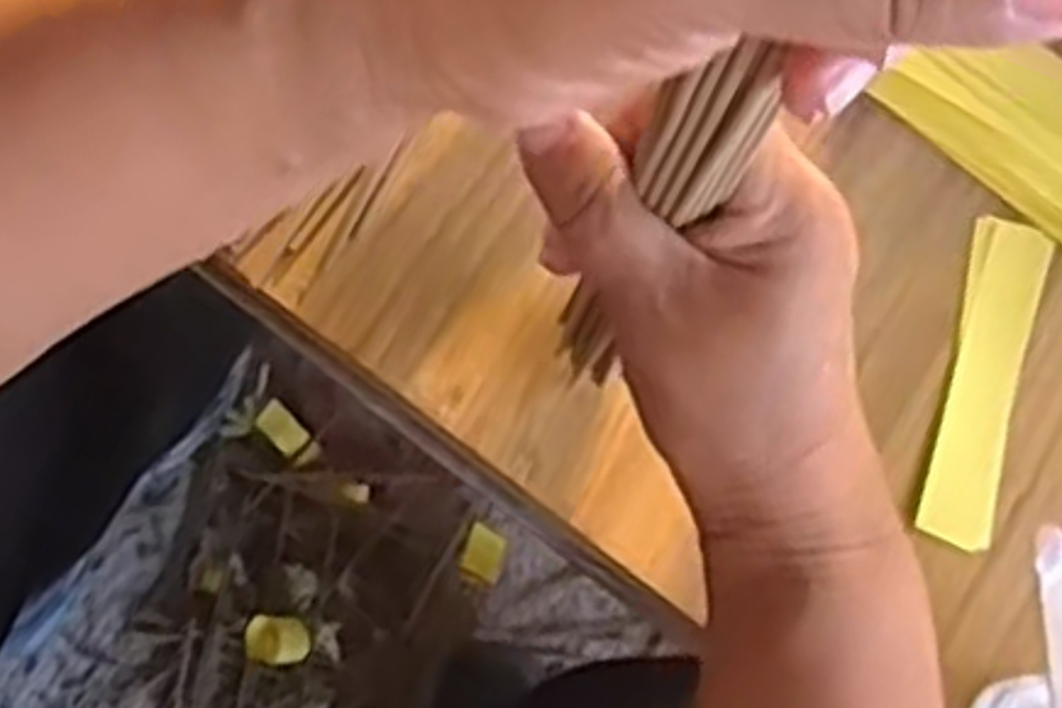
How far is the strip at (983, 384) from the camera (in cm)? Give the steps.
Opposite edges: (1016, 221), (945, 545)
True span ≈ 10.9 cm
Apparent span = sqrt((1016 - 945)^2 + (545 - 221)^2) = 332 px
Focal length ≈ 1380 px
Distance = focal length * true span / apparent span = 1380 * 10.9 / 332 = 45.3 cm
